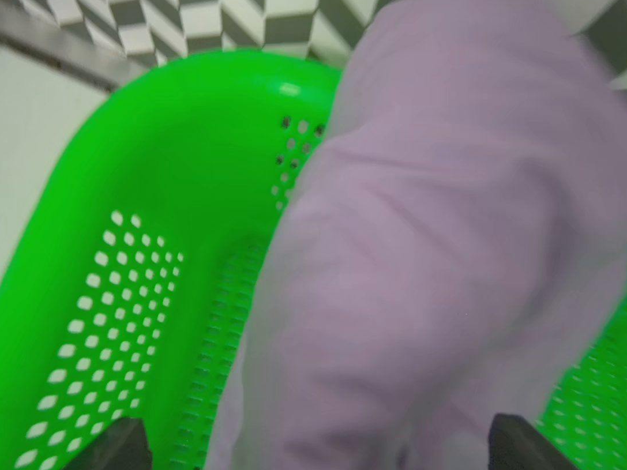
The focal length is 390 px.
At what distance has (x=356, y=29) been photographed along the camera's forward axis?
0.566ft

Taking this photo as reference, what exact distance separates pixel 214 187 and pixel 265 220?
0.04m

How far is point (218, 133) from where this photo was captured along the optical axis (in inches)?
6.99

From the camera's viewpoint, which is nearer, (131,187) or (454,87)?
(454,87)

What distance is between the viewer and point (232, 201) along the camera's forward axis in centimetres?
21.5

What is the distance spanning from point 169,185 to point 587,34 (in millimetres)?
182

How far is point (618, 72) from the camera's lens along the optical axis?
0.523ft

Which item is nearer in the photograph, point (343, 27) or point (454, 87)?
point (454, 87)

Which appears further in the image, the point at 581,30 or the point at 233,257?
the point at 233,257

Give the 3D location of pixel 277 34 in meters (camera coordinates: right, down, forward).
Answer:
(-0.019, -0.095, 0.188)

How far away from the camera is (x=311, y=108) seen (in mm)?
168

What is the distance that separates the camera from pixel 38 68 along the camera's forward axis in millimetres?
235

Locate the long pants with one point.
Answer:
[461,237]

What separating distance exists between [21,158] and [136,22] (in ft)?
0.34

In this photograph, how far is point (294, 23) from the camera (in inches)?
7.04

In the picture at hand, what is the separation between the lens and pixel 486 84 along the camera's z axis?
0.421 ft

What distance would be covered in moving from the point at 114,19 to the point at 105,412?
206 millimetres

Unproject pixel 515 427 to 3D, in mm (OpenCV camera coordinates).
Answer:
(43, 38, 92)
